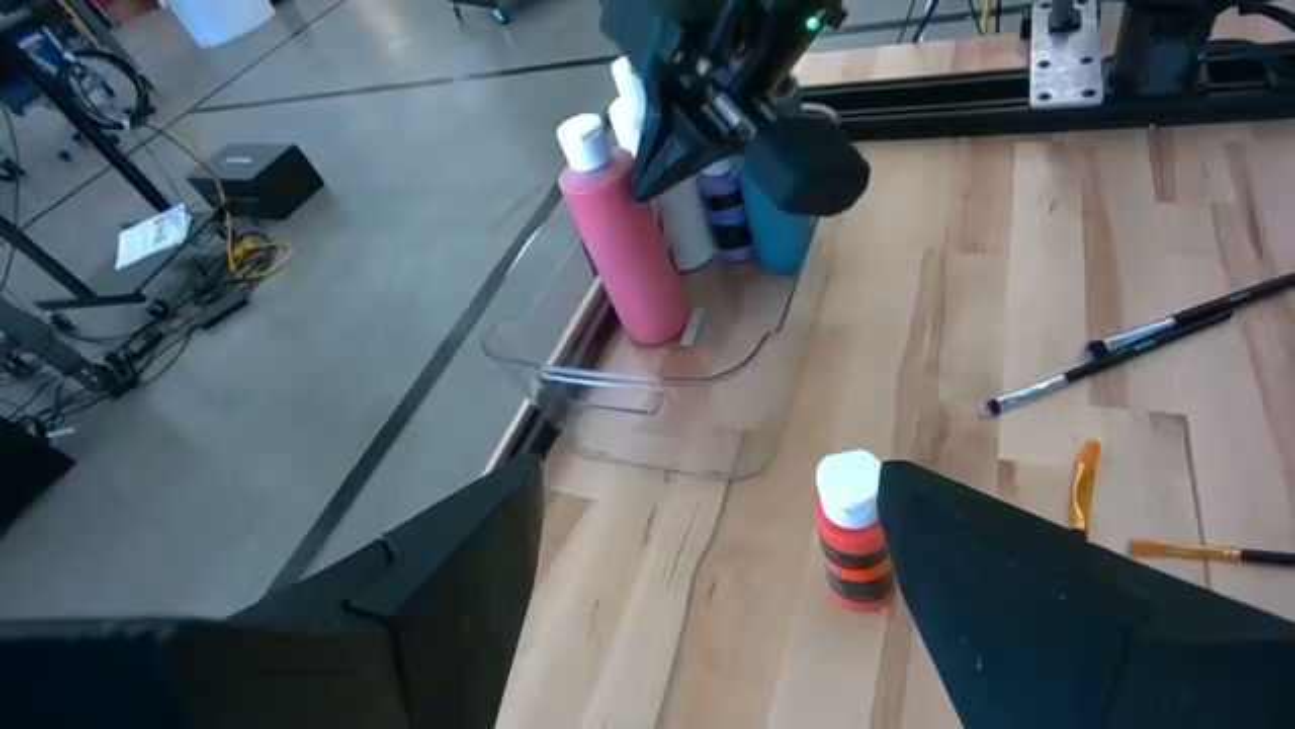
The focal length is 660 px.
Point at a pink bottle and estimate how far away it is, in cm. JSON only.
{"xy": [630, 248], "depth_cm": 42.0}
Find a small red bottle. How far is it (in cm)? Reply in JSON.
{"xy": [850, 531], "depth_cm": 27.4}
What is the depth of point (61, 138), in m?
4.19
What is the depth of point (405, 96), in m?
3.48
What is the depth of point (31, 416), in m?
2.24
